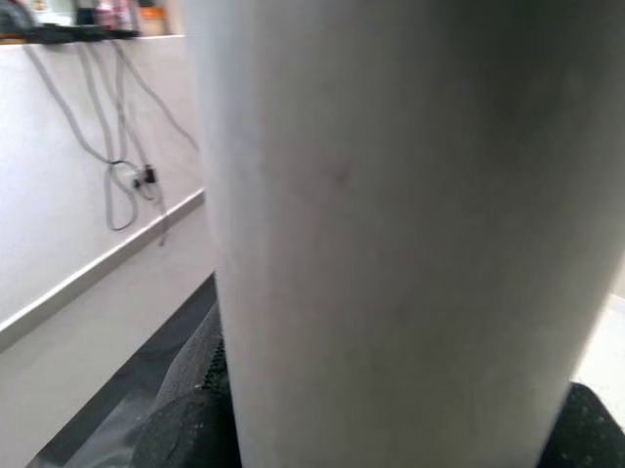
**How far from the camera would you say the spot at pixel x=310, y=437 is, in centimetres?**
6.0

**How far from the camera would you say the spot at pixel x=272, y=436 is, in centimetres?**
6.3

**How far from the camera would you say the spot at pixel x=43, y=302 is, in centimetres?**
108.2

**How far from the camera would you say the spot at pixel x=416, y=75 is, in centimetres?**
3.8

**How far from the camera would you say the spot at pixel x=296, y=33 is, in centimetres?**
3.9

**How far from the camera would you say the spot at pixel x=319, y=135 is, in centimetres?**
4.2

